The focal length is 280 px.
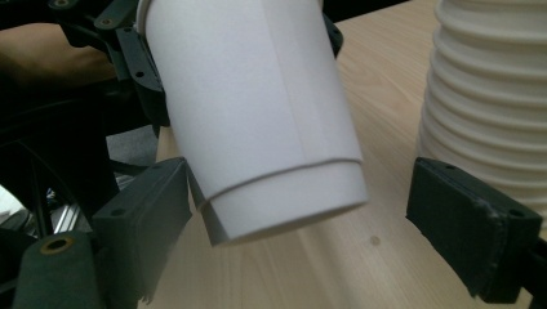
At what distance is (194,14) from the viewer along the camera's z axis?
91mm

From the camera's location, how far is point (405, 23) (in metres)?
0.43

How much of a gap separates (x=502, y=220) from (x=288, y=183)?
0.05m

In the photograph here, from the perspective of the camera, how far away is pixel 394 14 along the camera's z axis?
0.47 metres

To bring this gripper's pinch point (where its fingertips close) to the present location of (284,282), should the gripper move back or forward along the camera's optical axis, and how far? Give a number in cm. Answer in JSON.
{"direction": "forward", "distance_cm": 5.1}

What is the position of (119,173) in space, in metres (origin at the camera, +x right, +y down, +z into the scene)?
(-0.678, 0.084, 1.231)

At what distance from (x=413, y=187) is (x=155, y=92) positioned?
3.82 inches

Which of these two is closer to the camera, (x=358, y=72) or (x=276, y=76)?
(x=276, y=76)

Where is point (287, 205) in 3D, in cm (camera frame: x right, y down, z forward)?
(0.4, 1.5, 8.3)

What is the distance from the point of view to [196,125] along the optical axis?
0.09 m

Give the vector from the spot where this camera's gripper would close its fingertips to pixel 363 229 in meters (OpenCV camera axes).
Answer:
(0.049, 0.042, 0.066)

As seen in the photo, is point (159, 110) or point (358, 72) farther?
point (358, 72)

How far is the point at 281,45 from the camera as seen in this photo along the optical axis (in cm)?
8.9

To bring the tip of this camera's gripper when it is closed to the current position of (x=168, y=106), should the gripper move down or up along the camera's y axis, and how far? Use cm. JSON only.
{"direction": "up", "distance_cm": 2.4}

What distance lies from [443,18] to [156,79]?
0.13 m

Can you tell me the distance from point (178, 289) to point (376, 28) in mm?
442

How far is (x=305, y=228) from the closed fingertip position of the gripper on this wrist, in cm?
8.8

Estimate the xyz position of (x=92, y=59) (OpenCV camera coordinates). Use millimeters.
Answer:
(-180, -94, 278)

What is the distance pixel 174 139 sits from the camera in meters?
0.31

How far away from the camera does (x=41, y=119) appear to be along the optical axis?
13.00 inches

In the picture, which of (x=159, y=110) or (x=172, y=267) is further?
(x=172, y=267)

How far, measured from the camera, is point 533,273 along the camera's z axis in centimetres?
6.2

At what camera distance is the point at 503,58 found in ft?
0.36

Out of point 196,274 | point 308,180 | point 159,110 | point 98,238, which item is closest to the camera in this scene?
point 98,238

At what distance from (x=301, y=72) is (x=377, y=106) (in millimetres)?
213

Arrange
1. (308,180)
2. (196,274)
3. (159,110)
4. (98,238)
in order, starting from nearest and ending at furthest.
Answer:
(98,238), (308,180), (159,110), (196,274)

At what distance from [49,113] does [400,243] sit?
0.39 metres
